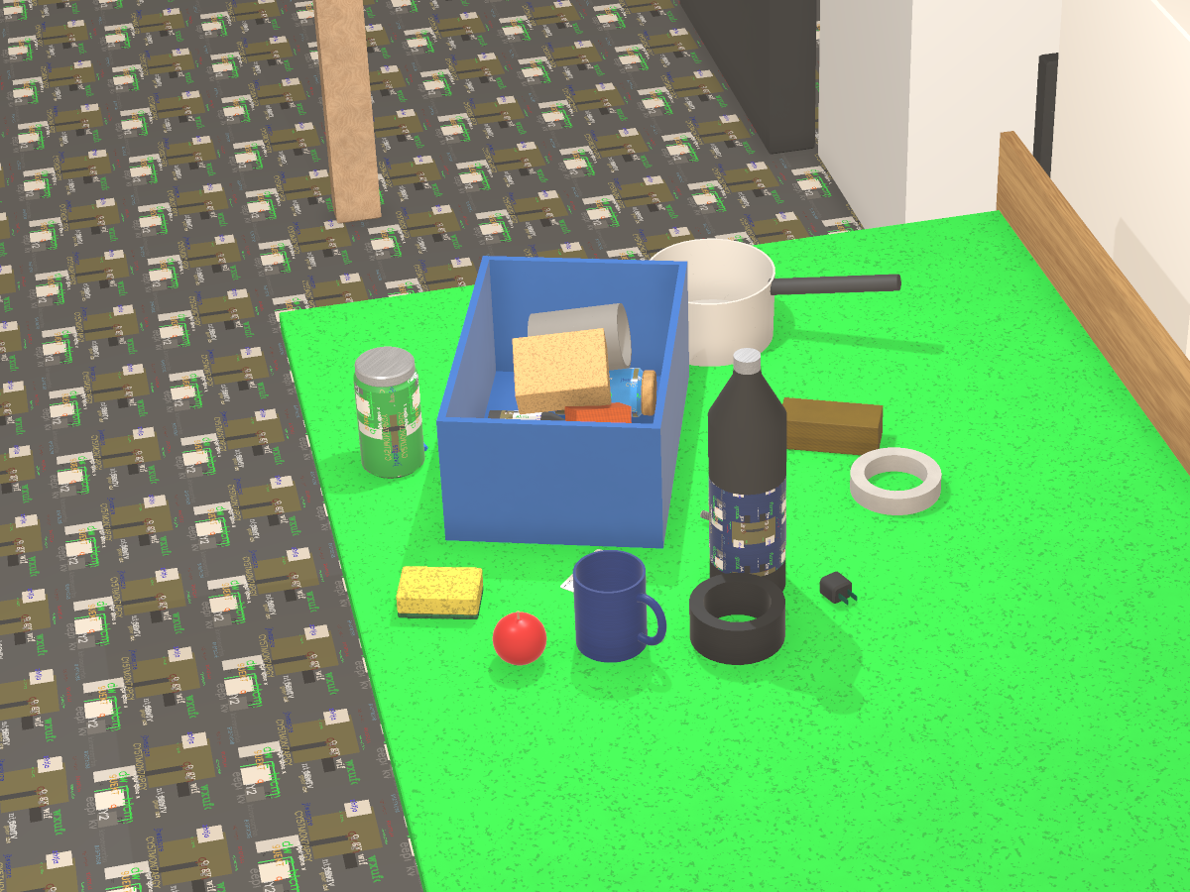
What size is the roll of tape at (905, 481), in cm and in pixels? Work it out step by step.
Physical size ≈ 10.8 cm
Edges: (850, 481), (940, 481)
Size in pixels = 940 - 850 = 90 px
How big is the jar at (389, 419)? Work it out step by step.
Physical size ≈ 16.3 cm
Edges: (383, 346), (395, 478)
Size in pixels = √((395 - 383)² + (478 - 346)²) = 133 px
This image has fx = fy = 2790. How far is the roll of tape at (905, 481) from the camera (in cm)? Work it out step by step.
Depth = focal length × physical size / size in pixels = 2790 × 10.8 / 90 = 334.8 cm
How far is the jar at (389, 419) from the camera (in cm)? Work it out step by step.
Depth = focal length × physical size / size in pixels = 2790 × 16.3 / 133 = 341.9 cm
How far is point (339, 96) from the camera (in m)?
5.176
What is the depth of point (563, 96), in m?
5.736
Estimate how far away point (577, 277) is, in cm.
352.8
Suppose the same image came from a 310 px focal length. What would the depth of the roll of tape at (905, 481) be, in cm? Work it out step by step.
Depth = focal length × physical size / size in pixels = 310 × 10.8 / 90 = 37.2 cm
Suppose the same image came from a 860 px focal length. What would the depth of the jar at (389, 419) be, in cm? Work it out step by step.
Depth = focal length × physical size / size in pixels = 860 × 16.3 / 133 = 105.4 cm
